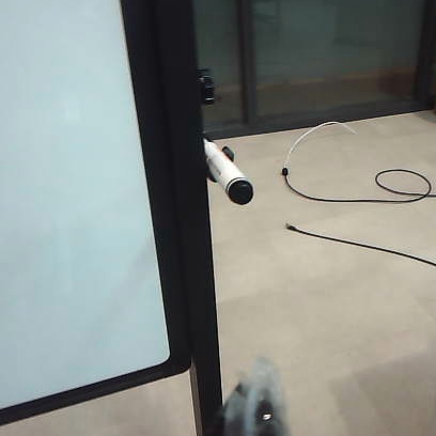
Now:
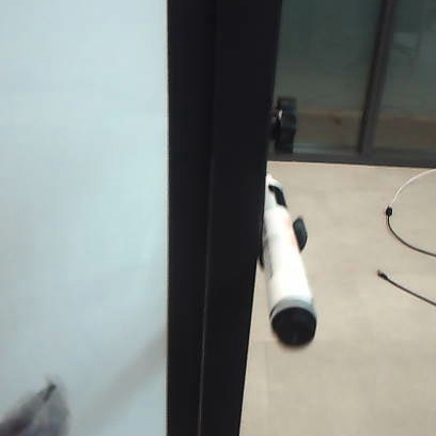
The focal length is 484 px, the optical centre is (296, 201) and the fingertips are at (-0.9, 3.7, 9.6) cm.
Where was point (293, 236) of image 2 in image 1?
[225, 155]
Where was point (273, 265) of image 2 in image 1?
[218, 169]
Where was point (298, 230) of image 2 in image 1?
[226, 152]
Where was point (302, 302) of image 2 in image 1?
[243, 178]
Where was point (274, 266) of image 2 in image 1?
[219, 169]
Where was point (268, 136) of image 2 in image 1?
[202, 89]
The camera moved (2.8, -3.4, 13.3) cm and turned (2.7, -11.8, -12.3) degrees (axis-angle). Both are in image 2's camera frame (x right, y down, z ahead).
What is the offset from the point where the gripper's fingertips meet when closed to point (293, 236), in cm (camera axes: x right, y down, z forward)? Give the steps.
In image 1: (225, 155)
Lens distortion: small
With the camera's turn undone = (225, 155) rotated by (-2.7, 11.8, 12.3) degrees = (333, 175)
Disparity in y = 175 - 236 = -61 px
Pixels from centre = 175 - 201 = -26 px
Depth = (focal length * move down - pixels from centre * move ahead) / disparity = (484 * (-3.4) - (-26) * 13.3) / (-61) = (-1645.6 - (-345.8)) / (-61) = -1299.8 / (-61) = 21.3 cm
Right of the camera = (x - centre x) * depth / focal length = (293 - 296) * 21.3 / 484 = -0.1 cm
Down from the camera = (y - centre y) * depth / focal length = (236 - 201) * 21.3 / 484 = 1.5 cm
From the fingertips = (right, down, depth) - fingertips = (-0.1, 1.5, 21.3) - (-0.9, 3.7, 9.6) = (0.8, -2.2, 11.7) cm
Between the fingers? no
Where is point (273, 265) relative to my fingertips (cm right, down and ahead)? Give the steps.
In image 1: (218, 169)
Lens distortion: small
With the camera's turn undone = (218, 169) rotated by (-2.7, 11.8, 12.3) degrees = (324, 187)
Disparity in y = 187 - 265 = -78 px
Pixels from centre = 187 - 201 = -14 px
Depth = (focal length * move down - pixels from centre * move ahead) / disparity = (484 * (-3.4) - (-14) * 13.3) / (-78) = (-1645.6 - (-186.2)) / (-78) = -1459.4 / (-78) = 18.7 cm
Right of the camera = (x - centre x) * depth / focal length = (273 - 296) * 18.7 / 484 = -0.9 cm
Down from the camera = (y - centre y) * depth / focal length = (265 - 201) * 18.7 / 484 = 2.5 cm
From the fingertips = (right, down, depth) - fingertips = (-0.9, 2.5, 18.7) - (-0.9, 3.7, 9.6) = (0.0, -1.2, 9.1) cm
Between the fingers? no
